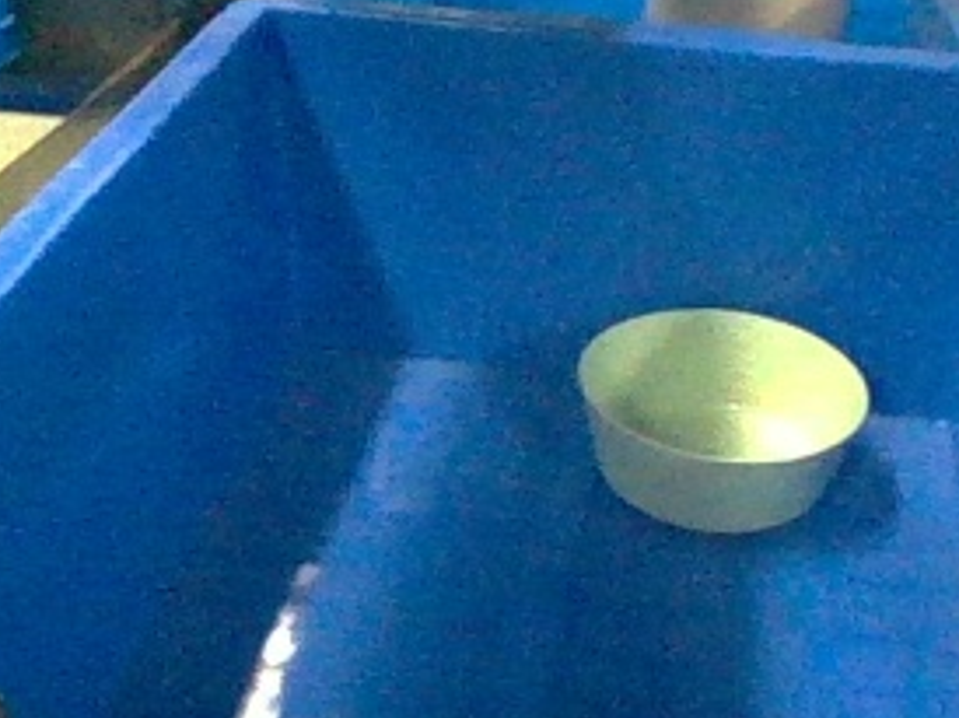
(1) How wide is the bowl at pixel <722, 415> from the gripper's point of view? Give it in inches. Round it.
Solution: 5 in
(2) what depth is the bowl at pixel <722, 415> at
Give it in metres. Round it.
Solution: 0.64 m
